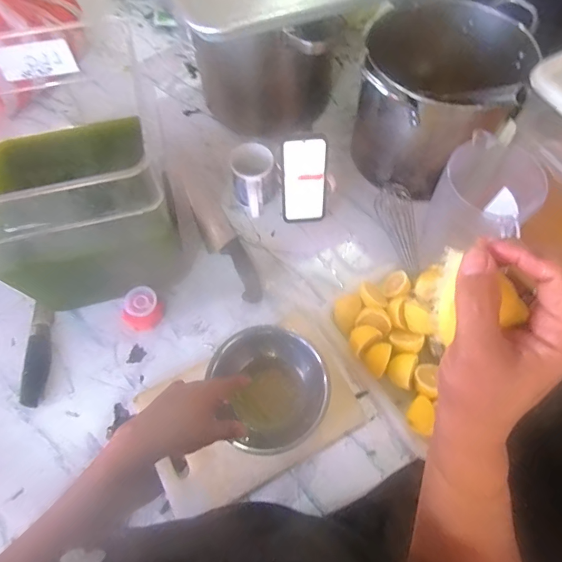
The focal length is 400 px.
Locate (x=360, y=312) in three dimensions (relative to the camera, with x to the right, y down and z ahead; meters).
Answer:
(0.130, 0.051, 0.660)

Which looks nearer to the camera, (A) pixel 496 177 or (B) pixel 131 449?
(B) pixel 131 449

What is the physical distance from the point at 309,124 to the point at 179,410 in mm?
689

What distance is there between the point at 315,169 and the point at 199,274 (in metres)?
0.275

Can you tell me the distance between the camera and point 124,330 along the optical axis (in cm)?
68.1

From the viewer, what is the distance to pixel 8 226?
1.499 ft

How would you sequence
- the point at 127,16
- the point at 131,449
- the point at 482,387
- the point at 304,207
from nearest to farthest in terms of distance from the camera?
the point at 482,387 → the point at 131,449 → the point at 304,207 → the point at 127,16

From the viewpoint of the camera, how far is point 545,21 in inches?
52.30

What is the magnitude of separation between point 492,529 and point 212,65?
0.801m

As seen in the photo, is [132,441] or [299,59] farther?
[299,59]

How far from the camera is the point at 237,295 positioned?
70.2cm

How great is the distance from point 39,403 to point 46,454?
7.6 centimetres

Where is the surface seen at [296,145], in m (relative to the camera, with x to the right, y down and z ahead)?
(0.027, -0.222, 0.655)

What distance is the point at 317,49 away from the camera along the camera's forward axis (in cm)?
64.9

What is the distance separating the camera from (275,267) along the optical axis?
2.392 ft

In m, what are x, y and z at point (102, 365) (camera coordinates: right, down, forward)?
(-0.285, 0.136, 0.663)

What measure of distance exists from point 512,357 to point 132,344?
59.6 centimetres

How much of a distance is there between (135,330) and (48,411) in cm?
16.8

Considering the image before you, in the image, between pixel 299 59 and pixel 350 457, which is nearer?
pixel 350 457

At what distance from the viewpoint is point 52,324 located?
69.4cm

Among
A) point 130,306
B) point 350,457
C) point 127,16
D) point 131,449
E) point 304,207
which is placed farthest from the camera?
point 127,16

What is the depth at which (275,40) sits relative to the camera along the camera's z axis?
66.8 centimetres

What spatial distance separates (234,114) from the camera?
85.6 cm
